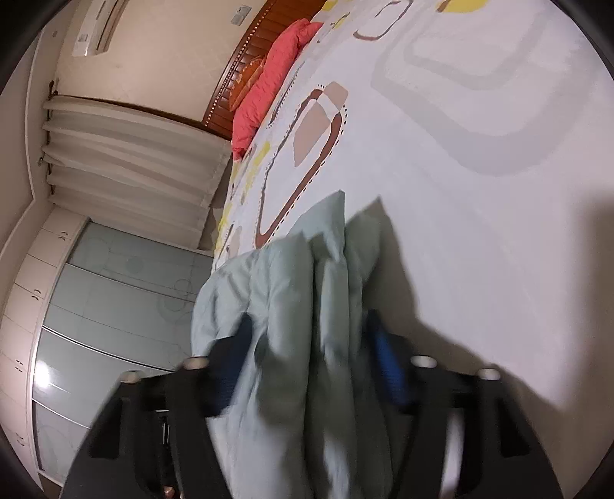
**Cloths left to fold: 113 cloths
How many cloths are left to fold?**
113 cloths

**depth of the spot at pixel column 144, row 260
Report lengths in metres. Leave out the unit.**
2.05

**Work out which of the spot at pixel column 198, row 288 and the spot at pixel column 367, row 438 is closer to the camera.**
spot at pixel column 367, row 438

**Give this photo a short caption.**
Gripper over a cloth in a bedroom

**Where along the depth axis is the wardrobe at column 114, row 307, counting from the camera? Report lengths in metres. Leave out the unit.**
1.60

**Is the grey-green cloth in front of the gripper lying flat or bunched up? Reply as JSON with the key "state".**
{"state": "bunched up"}

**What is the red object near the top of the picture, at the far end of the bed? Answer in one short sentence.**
It looks like a red pillow or cushion.

